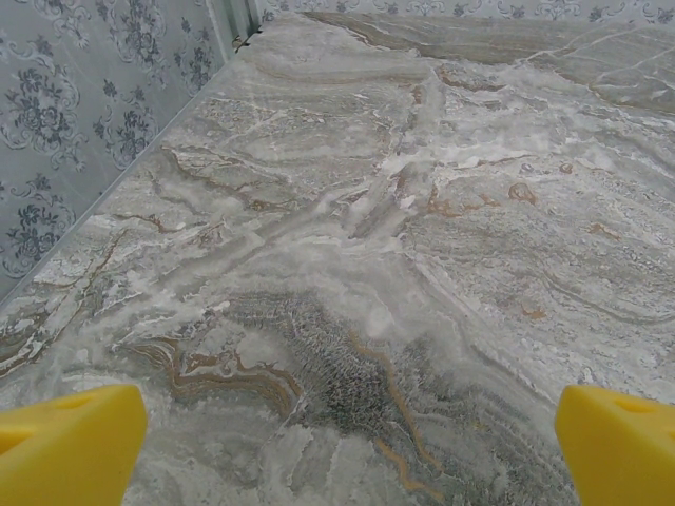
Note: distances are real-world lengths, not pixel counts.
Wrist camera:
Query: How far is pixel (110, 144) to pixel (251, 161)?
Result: The direct distance between pixel (110, 144) and pixel (251, 161) works out to 0.148 m.
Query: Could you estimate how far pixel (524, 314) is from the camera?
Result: Pixel (524, 314) is at a depth of 0.176 m.
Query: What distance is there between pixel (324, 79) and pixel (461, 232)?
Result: Between pixel (324, 79) and pixel (461, 232), the distance is 0.180 m.
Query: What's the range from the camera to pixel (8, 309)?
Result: Seen from the camera, pixel (8, 309) lies at a depth of 0.202 m.
